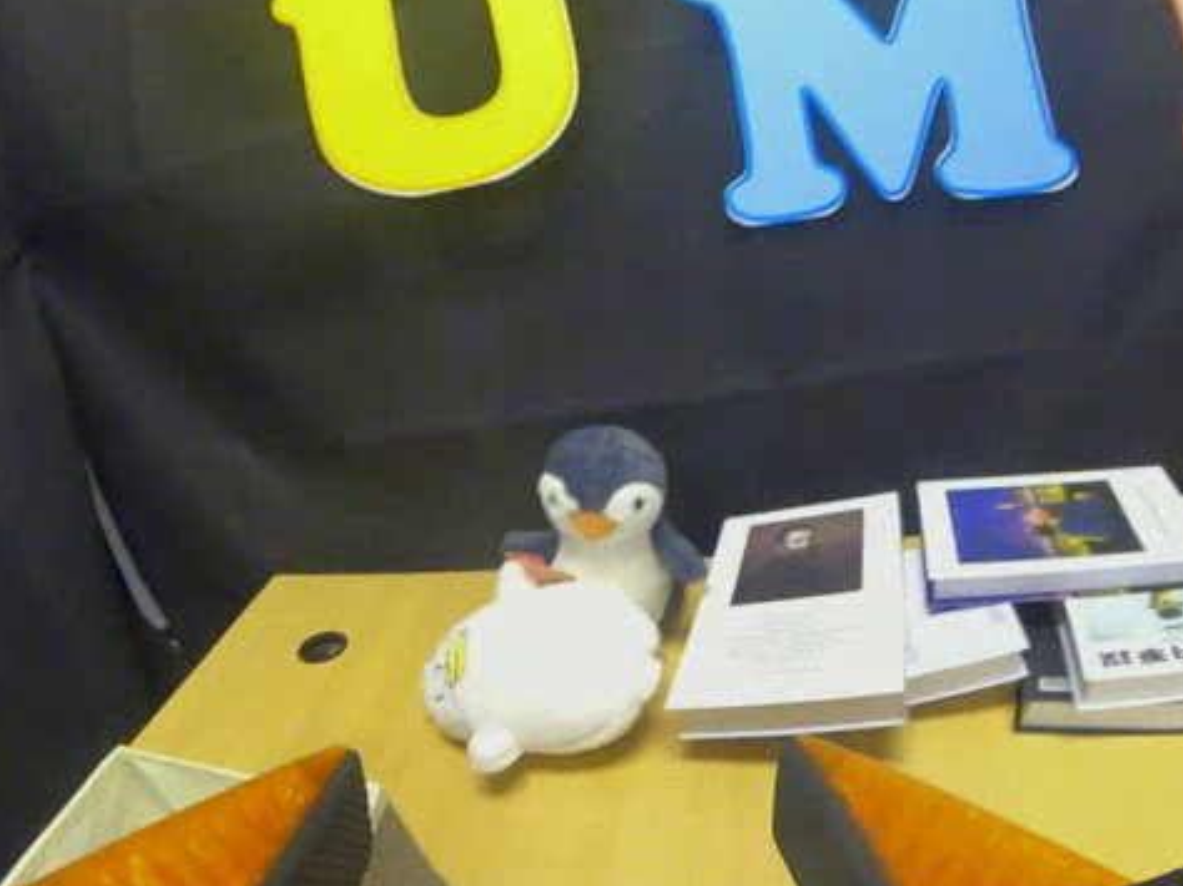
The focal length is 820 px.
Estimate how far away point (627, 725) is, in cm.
55.5
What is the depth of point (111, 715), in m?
1.015
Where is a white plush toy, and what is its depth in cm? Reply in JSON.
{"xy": [550, 667], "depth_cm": 55.9}
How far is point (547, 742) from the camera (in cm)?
54.9
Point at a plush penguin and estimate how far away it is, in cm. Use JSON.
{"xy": [615, 550], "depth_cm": 65.7}
